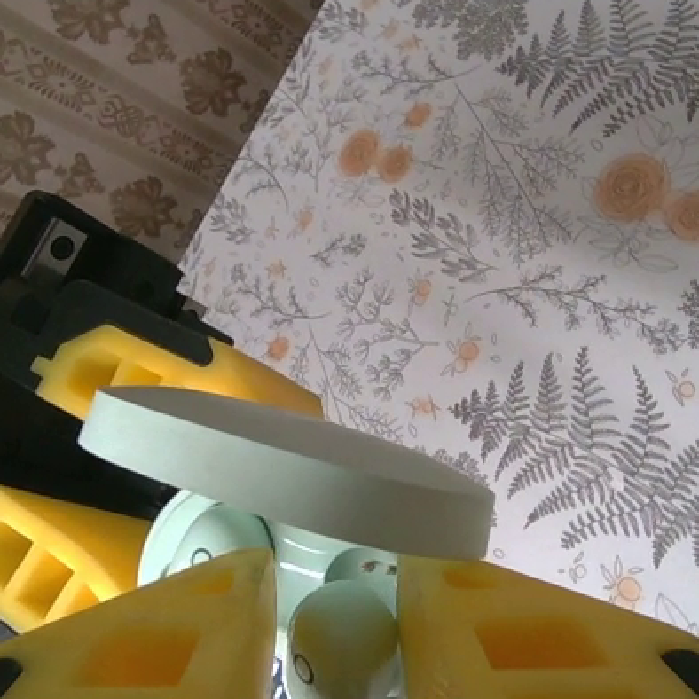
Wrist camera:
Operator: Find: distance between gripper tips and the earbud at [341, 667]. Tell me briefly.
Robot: Distance from the claw tips to the earbud at [341, 667] is estimated at 0.012 m.
